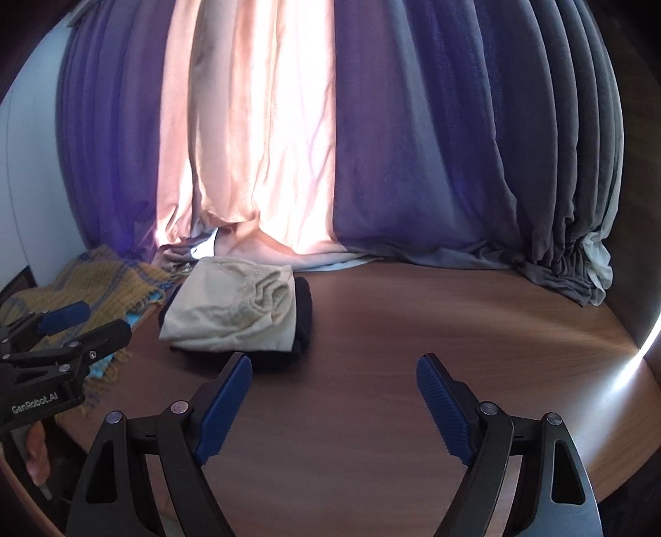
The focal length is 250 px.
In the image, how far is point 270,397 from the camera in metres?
0.328

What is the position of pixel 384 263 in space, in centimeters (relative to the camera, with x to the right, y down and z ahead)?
(13.0, -4.2, 62.0)

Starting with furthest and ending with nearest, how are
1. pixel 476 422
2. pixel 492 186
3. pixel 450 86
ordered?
pixel 492 186, pixel 450 86, pixel 476 422

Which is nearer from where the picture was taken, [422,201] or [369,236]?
[422,201]

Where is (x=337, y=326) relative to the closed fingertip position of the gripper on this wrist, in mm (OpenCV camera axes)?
(9, 44, 315)

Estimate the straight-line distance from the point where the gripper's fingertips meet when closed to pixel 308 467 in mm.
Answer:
215

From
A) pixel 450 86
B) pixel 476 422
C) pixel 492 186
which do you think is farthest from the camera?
pixel 492 186

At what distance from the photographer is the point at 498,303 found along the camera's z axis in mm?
463

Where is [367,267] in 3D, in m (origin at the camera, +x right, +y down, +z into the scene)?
(0.084, -0.030, 0.607)

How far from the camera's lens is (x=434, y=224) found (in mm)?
540

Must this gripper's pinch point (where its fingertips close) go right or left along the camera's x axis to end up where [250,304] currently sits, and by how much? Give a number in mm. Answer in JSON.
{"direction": "left", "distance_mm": 107}

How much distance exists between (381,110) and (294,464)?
58.3cm

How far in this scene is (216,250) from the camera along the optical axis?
1.998 feet

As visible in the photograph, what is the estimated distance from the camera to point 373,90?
1.283 ft

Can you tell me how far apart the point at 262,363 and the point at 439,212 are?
45.9 centimetres

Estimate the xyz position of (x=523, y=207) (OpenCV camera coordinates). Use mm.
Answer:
(442, -169, 450)

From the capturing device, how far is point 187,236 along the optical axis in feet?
1.985

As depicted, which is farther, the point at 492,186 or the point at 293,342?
the point at 492,186

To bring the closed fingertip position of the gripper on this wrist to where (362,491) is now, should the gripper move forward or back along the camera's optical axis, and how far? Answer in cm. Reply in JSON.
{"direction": "forward", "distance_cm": 8.1}

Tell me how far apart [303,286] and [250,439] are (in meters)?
0.285

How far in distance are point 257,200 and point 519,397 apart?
0.605 metres

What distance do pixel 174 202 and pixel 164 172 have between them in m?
0.093

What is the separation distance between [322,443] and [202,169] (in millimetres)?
525

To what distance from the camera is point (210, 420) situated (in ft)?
0.225

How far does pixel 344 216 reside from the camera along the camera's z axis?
22.59 inches

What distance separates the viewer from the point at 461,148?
44.2 centimetres

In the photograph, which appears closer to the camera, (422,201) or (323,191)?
(422,201)
